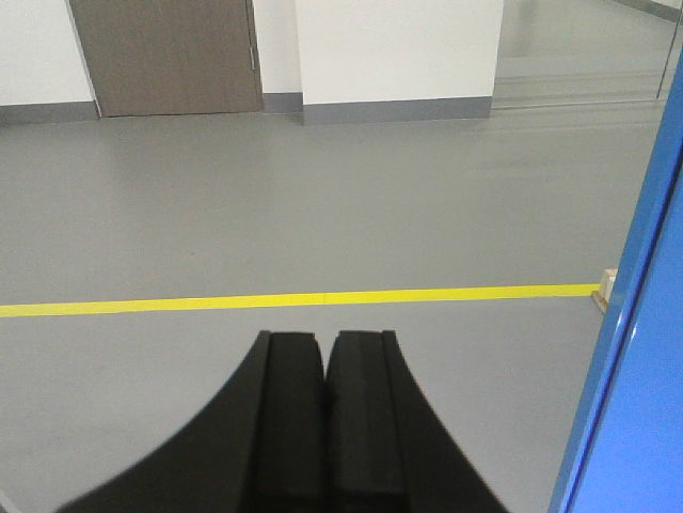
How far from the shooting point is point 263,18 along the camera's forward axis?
2.71m

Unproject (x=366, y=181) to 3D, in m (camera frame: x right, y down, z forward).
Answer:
(0.152, -0.219, 2.162)

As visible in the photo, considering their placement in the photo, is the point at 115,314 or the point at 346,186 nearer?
the point at 115,314

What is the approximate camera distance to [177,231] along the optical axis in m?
1.91

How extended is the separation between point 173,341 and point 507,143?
172.0 cm

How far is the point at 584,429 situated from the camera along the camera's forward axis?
30.17 inches

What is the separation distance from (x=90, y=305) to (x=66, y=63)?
182.4cm

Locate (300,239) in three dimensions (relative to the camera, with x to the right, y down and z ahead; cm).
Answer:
(-10.0, 1.9, 181.3)

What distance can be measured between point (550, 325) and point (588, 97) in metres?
1.87

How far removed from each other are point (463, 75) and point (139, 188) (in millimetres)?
1620

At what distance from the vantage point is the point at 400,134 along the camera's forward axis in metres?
2.57

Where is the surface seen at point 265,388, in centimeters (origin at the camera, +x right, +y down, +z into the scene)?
(-1.1, 2.7, 9.2)

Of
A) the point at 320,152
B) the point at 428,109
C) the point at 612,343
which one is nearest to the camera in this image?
the point at 612,343

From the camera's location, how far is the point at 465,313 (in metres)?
1.45

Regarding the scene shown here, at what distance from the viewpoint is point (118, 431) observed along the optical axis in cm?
118.7

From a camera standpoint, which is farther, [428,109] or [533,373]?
[428,109]

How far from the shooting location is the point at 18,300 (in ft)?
5.29

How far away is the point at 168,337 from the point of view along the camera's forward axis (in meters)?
1.44

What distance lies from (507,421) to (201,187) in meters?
1.51

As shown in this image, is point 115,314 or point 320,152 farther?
point 320,152

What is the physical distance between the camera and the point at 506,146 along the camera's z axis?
7.780 feet

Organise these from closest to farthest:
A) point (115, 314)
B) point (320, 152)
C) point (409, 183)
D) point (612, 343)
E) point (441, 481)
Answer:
point (441, 481) < point (612, 343) < point (115, 314) < point (409, 183) < point (320, 152)

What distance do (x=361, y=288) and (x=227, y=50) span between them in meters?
1.77
